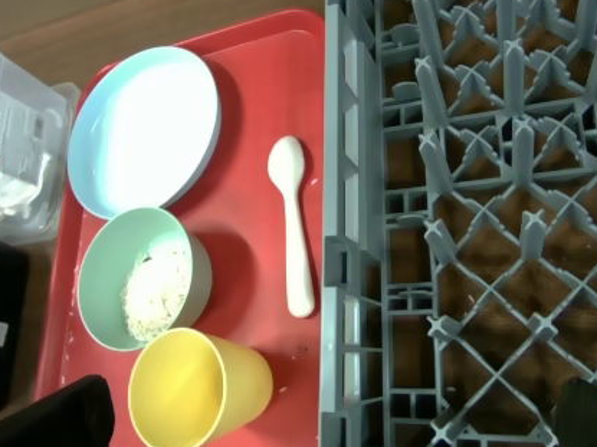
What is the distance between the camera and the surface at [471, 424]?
0.289 metres
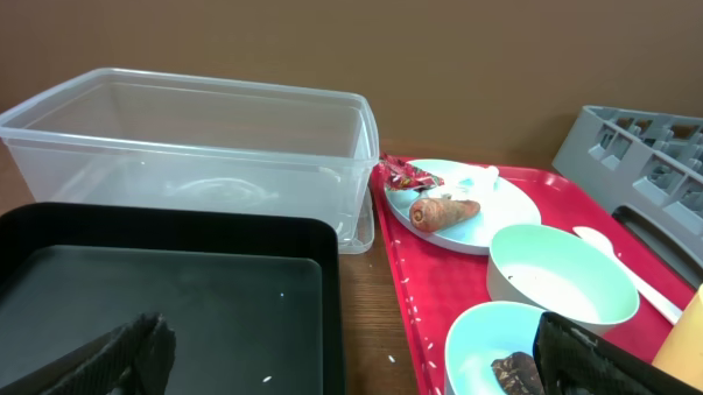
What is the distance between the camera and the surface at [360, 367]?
0.272 metres
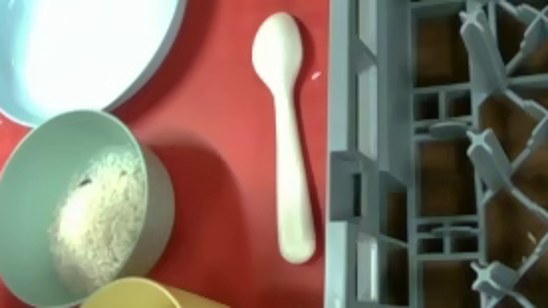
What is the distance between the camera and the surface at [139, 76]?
0.433 metres
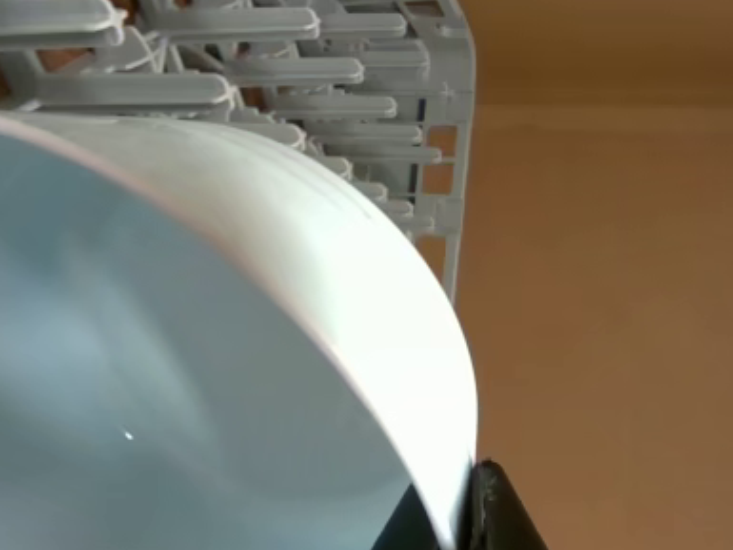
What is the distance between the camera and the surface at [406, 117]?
0.523 metres
